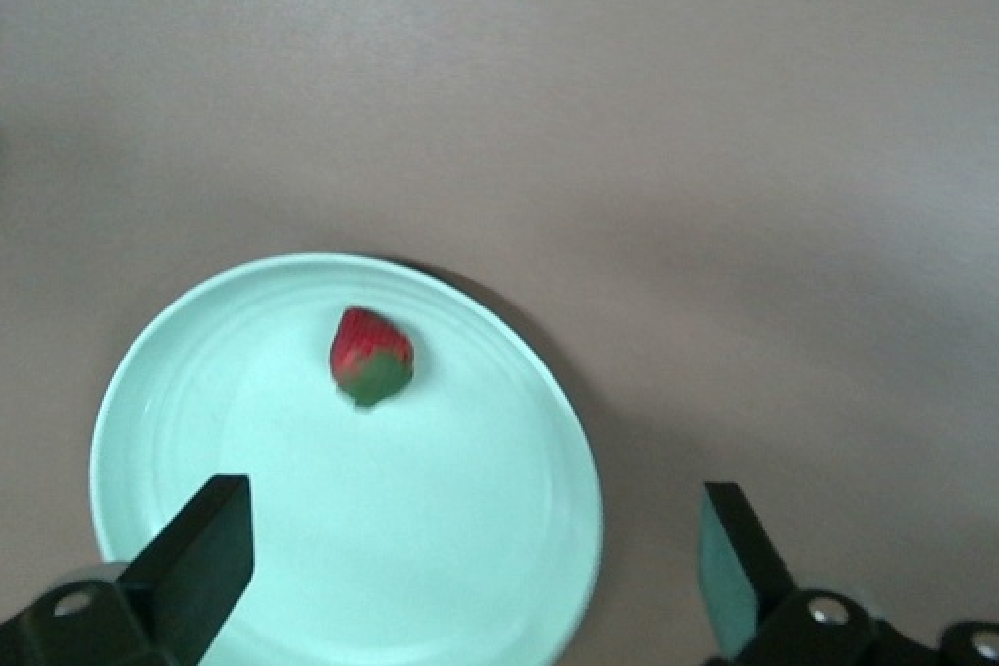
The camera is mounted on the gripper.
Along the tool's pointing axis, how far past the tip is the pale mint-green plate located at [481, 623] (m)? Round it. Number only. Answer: 0.13
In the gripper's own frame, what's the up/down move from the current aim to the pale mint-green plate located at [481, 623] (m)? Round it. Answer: down: 0.11
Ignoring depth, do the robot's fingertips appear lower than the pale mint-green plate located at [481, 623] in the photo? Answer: no
